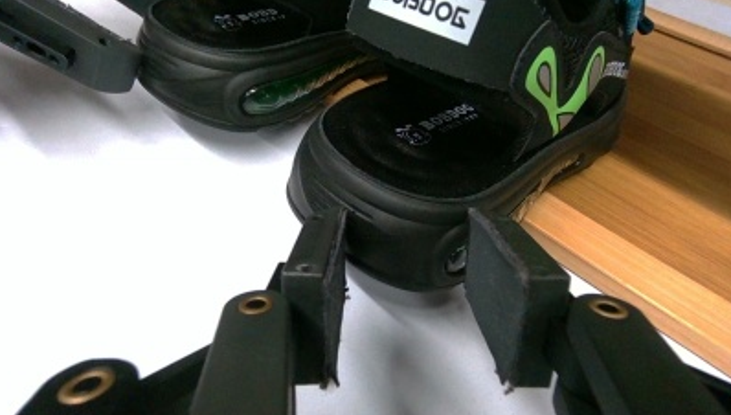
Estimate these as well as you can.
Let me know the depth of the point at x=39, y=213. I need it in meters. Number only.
0.152
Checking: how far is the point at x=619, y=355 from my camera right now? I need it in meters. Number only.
0.056
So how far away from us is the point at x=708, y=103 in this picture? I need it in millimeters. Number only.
212
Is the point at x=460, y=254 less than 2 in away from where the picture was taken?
Nope
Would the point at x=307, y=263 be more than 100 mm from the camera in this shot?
Nope
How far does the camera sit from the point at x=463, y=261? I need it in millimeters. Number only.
101
